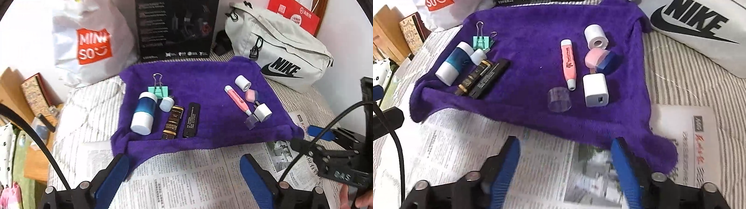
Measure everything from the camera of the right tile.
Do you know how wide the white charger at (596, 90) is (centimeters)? around 2.6 centimeters
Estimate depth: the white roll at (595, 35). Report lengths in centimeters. around 24.8 centimeters
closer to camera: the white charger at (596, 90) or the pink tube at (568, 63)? the white charger
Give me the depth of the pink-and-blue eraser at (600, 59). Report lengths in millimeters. around 233 millimeters
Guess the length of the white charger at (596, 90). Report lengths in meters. around 0.039 meters
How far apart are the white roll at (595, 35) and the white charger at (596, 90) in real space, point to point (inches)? around 3.5 inches
